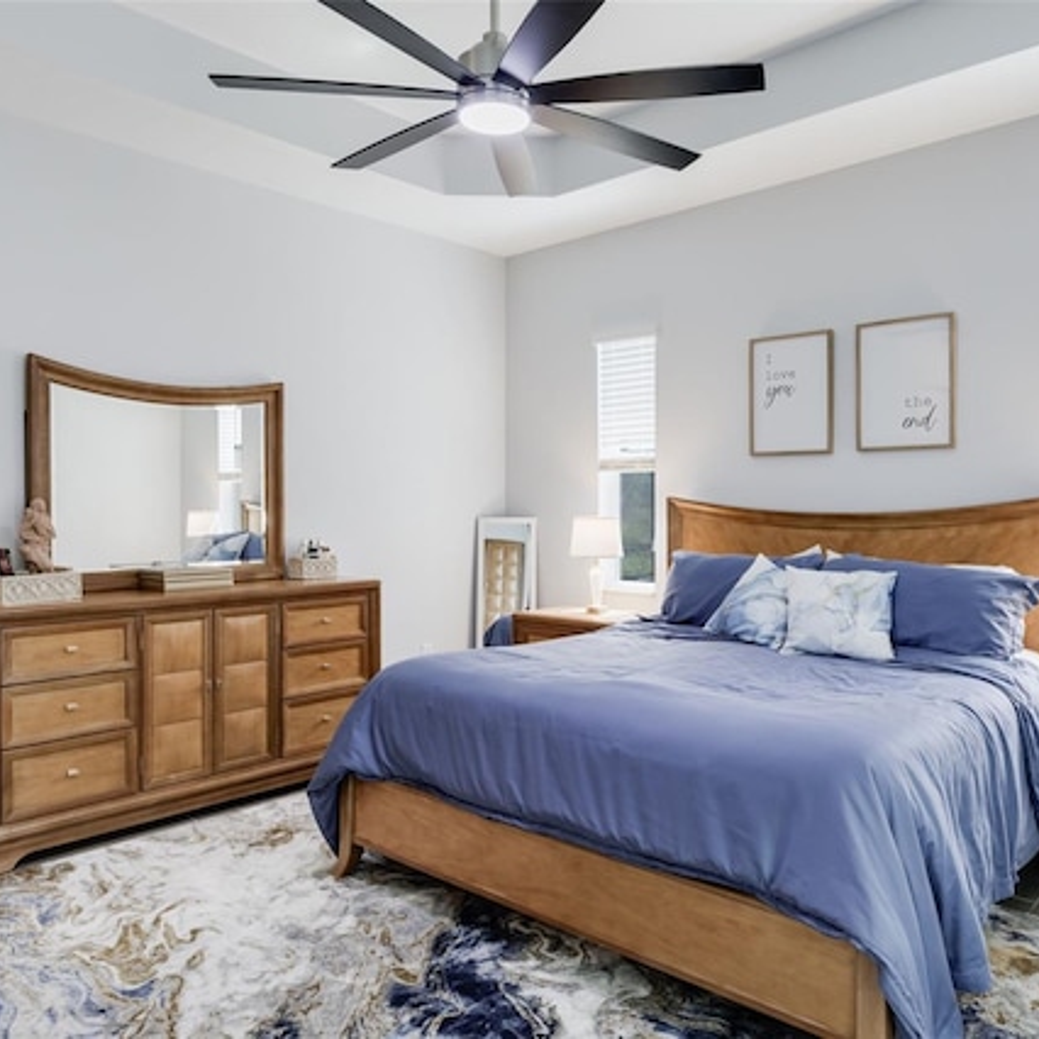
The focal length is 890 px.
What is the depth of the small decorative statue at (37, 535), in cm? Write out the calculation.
Edge pixels: (36, 497), (38, 573)
True size ≈ 29.7 cm
Apparent size = √((38 − 36)² + (573 − 497)²) = 76 px
Distance = focal length × true size ÷ apparent size = 890 × 29.7 ÷ 76 = 347.8 cm
